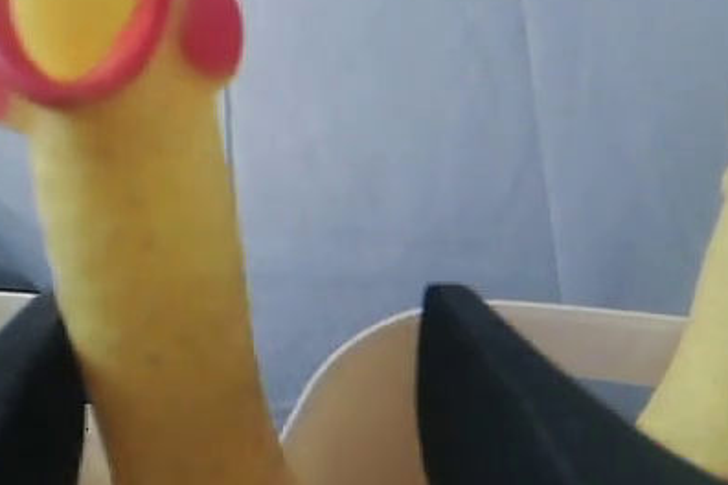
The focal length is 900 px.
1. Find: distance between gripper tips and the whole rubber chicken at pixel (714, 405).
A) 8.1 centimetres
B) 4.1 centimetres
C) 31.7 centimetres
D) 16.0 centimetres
D
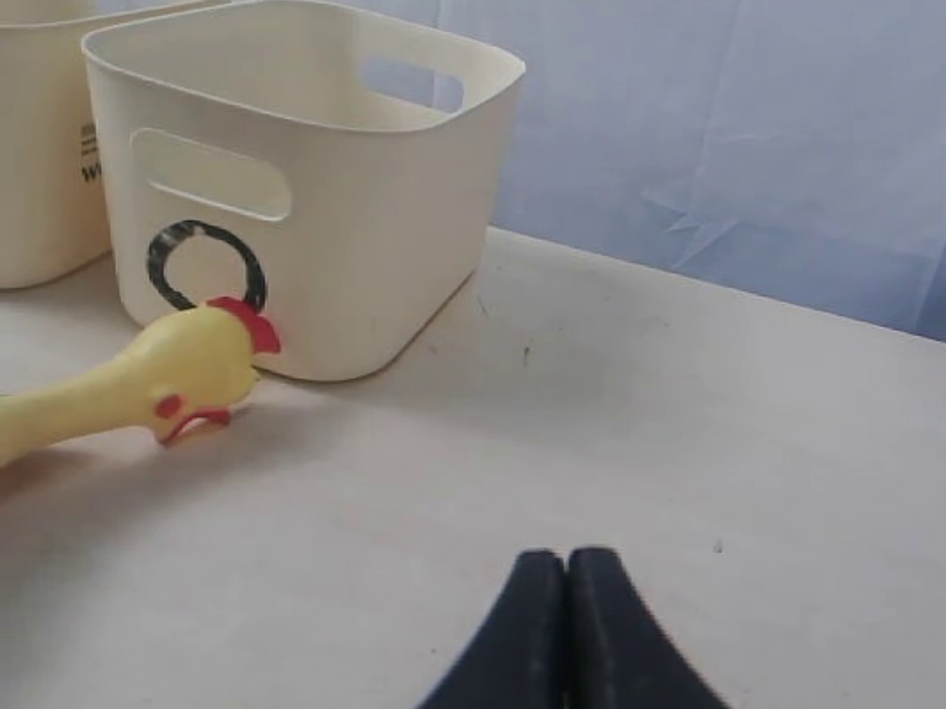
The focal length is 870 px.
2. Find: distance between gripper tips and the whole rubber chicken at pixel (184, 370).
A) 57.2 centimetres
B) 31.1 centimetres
B
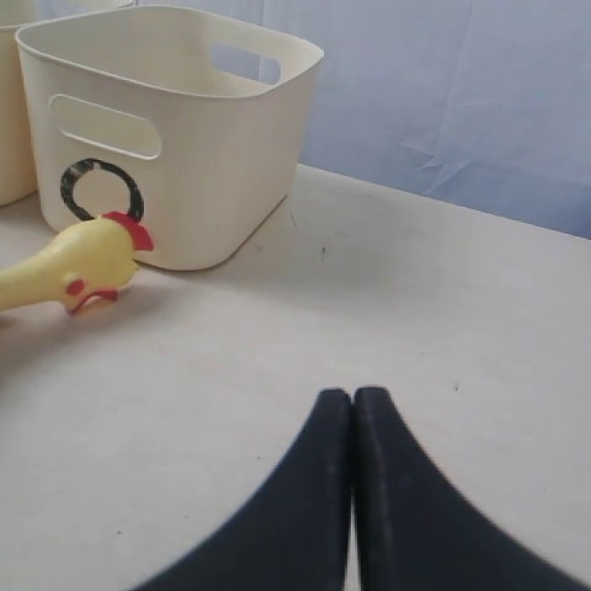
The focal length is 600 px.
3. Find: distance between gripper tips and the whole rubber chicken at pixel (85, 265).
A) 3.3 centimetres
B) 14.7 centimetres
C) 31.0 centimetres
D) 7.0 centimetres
C
